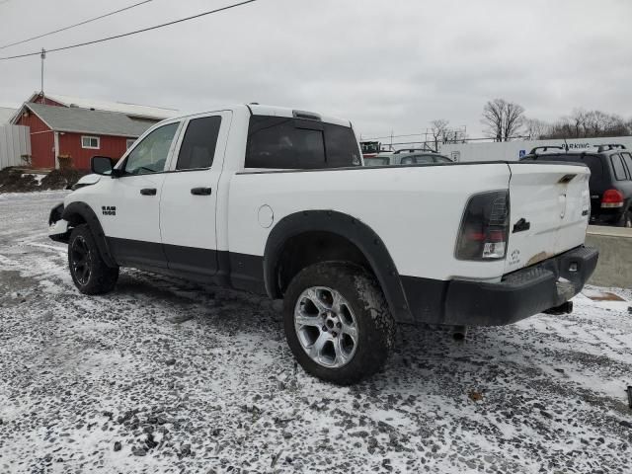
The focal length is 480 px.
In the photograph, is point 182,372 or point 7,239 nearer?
point 182,372

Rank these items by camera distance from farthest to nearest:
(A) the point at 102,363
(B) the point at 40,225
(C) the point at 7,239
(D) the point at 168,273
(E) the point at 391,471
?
(B) the point at 40,225 > (C) the point at 7,239 > (D) the point at 168,273 > (A) the point at 102,363 > (E) the point at 391,471

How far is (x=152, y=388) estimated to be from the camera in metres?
3.14

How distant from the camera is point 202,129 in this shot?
421 cm

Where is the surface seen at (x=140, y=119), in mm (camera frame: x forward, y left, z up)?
(43844, 16159, 10788)

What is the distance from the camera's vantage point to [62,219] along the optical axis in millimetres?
5691

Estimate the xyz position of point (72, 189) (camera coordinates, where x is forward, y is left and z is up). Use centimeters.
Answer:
(570, 292, 57)

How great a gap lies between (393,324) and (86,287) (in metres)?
3.82

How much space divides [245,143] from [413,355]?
2.18 m

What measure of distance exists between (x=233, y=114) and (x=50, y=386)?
2440mm

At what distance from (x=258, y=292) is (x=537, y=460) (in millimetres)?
2146

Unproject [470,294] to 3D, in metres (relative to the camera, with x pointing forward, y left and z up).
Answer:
(2.55, -0.83, -0.31)

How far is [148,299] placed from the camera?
5.25 metres

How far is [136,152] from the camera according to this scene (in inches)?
191

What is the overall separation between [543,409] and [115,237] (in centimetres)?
414

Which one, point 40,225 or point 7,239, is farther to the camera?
point 40,225

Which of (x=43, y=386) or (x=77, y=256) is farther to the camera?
(x=77, y=256)

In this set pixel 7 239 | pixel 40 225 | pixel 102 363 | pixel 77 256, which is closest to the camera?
pixel 102 363

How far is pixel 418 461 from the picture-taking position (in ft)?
7.94

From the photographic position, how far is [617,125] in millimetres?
64438

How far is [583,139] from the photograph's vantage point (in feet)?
82.3

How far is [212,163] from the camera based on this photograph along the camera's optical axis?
156 inches

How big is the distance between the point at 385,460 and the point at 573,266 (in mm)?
1814
